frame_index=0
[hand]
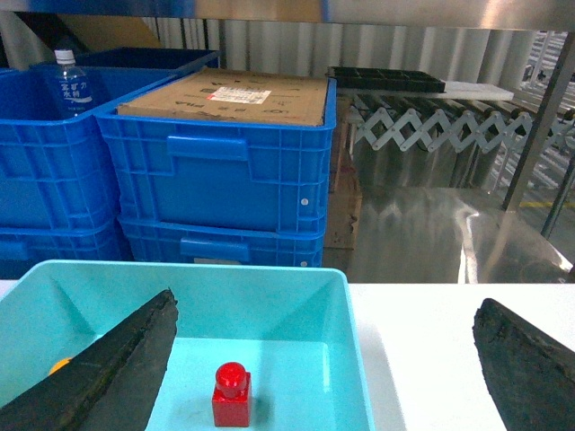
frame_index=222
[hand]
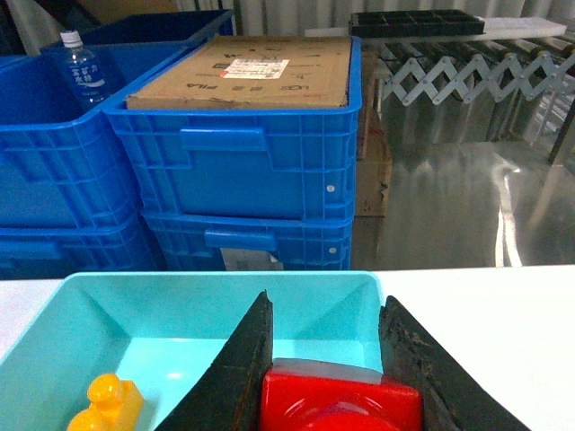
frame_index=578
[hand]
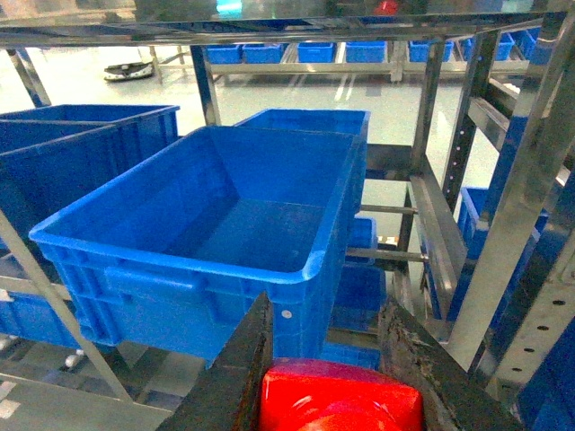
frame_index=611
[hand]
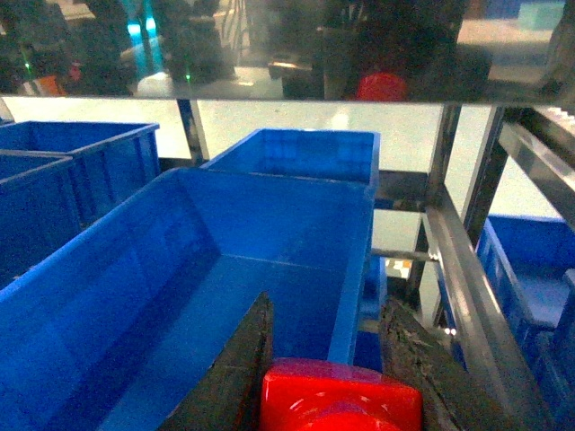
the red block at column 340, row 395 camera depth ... 0.071 m.
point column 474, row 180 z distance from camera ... 0.878 m.
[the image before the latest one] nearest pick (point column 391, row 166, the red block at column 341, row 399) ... The red block at column 341, row 399.
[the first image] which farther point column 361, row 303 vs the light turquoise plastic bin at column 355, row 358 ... Point column 361, row 303.
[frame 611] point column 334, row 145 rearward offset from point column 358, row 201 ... 0.436 m.
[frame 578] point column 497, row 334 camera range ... 0.504 m.
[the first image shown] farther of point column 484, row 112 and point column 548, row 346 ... Point column 484, row 112.
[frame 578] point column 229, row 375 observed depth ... 0.067 m.
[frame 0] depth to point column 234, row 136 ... 0.459 m.
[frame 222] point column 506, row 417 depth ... 0.062 m.
